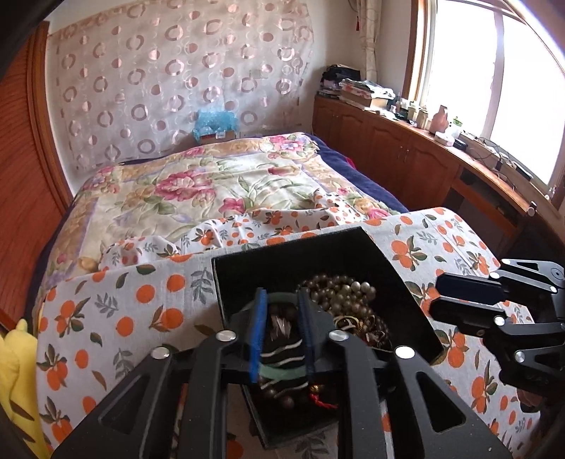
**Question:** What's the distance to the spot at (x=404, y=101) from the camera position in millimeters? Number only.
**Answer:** 1299

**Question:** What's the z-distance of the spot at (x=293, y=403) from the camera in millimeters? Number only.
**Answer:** 119

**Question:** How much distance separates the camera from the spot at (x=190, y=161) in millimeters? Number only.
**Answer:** 1015

